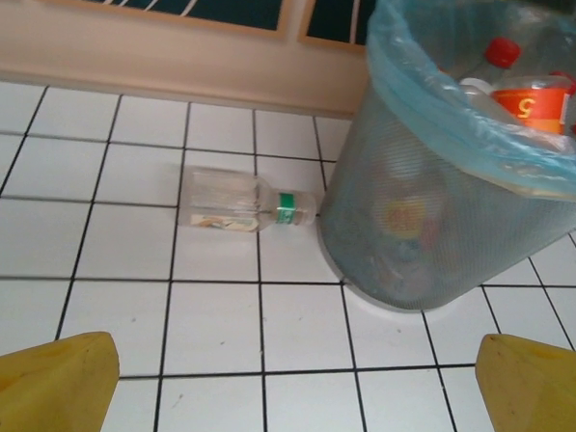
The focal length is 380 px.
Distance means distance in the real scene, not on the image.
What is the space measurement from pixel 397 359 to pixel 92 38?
584mm

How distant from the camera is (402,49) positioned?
0.817 ft

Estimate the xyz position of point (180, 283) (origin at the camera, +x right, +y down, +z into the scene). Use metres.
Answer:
(-0.118, 0.074, 0.424)

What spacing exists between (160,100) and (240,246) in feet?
0.905

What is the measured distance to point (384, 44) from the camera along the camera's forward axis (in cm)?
26.1

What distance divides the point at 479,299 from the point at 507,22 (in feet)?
1.070

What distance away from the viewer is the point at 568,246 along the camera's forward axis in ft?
1.911

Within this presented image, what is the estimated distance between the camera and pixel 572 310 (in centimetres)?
51.3

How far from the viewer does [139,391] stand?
356 millimetres

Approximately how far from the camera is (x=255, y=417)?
364 mm

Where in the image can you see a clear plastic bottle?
[237, 211]

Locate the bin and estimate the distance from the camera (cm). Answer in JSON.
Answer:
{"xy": [438, 230], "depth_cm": 32.1}

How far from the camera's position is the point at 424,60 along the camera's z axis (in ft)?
0.805

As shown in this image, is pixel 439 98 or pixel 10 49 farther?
pixel 10 49

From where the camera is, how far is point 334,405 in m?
0.384

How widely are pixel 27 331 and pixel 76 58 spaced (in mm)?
398

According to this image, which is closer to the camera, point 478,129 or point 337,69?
point 478,129

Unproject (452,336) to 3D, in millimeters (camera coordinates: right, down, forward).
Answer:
(197, 144, 454)

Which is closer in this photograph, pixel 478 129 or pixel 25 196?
pixel 478 129
